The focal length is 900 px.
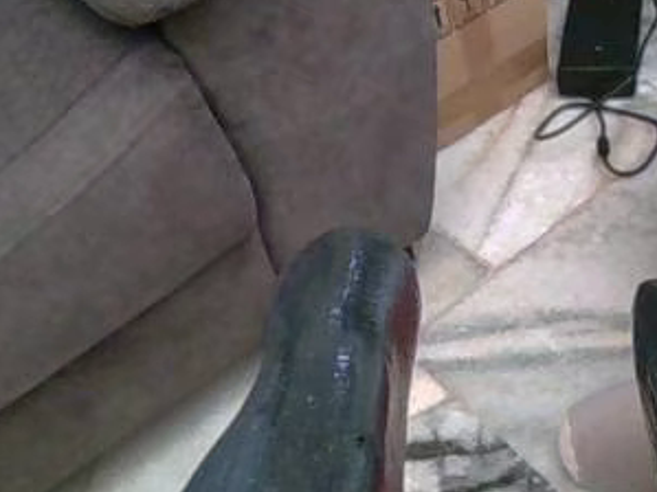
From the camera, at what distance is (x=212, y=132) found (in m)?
0.67

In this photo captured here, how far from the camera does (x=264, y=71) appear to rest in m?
0.68

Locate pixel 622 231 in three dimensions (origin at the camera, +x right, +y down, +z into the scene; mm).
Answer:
(320, -16, 947)

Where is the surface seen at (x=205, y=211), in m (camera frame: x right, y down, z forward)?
(-0.090, -0.026, 0.695)

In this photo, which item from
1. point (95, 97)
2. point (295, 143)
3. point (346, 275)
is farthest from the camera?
point (295, 143)

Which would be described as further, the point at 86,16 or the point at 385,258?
the point at 86,16

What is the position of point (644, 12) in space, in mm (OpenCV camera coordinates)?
(433, -322, 1186)

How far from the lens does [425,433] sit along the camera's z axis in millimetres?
840

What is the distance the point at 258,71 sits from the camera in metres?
0.68

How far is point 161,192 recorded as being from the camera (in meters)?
0.66

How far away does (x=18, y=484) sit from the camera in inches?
30.42

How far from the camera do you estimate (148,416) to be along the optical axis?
815 mm

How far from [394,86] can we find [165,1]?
23.2 centimetres

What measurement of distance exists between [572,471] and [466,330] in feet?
0.62

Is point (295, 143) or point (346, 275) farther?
point (295, 143)

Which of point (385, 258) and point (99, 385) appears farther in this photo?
point (99, 385)

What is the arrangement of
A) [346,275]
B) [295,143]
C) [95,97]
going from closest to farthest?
1. [346,275]
2. [95,97]
3. [295,143]

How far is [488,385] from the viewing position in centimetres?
85.9

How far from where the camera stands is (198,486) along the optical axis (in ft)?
0.22

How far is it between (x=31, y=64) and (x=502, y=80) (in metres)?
0.62

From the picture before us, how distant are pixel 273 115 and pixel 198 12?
10.5 cm

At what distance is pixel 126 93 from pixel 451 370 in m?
0.42

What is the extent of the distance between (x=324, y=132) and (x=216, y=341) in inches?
8.25
